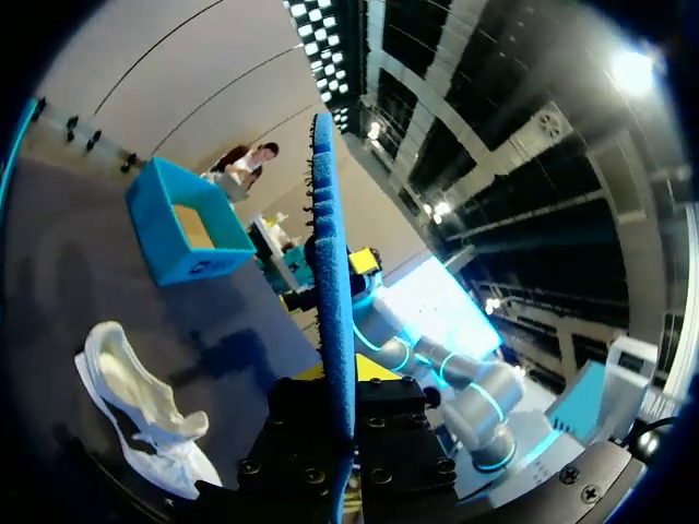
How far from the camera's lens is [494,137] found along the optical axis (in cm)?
295.2

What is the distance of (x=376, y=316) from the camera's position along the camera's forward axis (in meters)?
0.464

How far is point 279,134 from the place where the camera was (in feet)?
7.014

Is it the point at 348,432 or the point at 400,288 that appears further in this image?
the point at 400,288

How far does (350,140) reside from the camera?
6.505 meters

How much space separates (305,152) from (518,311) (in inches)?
241.87

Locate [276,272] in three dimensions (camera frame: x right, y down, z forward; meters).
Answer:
(-0.591, 0.040, 1.874)

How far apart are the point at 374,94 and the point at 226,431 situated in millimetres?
6538

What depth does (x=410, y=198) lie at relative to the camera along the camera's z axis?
254.91 inches

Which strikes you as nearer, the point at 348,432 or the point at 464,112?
the point at 348,432

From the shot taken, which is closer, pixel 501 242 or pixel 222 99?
pixel 222 99

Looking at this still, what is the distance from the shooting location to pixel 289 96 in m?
1.784

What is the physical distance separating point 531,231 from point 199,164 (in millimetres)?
5349

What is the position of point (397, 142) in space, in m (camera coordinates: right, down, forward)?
(1.330, -3.364, 5.466)

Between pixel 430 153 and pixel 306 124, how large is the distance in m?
3.764

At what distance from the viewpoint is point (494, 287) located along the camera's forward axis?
17.968ft

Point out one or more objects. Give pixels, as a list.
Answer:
- insole [333, 273]

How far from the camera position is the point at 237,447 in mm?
317
